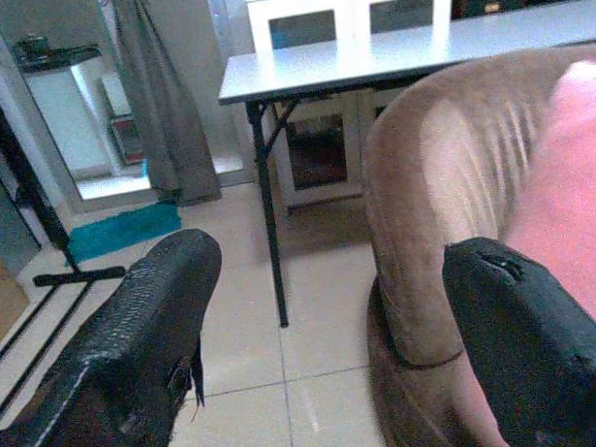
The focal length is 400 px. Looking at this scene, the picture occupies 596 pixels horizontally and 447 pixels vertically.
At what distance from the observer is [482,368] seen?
0.08 meters

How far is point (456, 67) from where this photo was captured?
0.75 metres

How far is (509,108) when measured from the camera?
69.7 cm

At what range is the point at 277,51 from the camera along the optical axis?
1225 millimetres

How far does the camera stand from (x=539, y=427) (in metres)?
0.07

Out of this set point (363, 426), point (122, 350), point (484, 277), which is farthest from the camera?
point (363, 426)

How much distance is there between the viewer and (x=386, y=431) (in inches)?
31.57

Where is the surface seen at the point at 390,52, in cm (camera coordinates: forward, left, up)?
(98.9, -23.1, 42.7)

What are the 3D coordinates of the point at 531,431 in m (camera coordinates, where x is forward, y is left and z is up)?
(0.068, -0.040, -0.036)

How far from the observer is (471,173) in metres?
0.65

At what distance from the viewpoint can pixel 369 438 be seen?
876mm

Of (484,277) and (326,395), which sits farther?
(326,395)

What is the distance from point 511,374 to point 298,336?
110.5 cm

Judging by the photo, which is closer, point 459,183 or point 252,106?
point 459,183

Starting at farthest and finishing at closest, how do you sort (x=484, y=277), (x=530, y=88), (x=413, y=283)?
(x=530, y=88)
(x=413, y=283)
(x=484, y=277)

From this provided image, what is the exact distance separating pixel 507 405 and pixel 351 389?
0.99 m

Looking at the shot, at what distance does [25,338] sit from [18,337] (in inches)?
0.98

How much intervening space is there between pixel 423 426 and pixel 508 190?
0.42 m

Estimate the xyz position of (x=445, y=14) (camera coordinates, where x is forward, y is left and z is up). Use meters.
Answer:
(1.347, -0.504, 0.716)

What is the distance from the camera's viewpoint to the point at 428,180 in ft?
1.85

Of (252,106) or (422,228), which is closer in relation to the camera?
(422,228)

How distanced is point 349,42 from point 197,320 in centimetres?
128.9

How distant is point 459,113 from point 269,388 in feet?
2.54
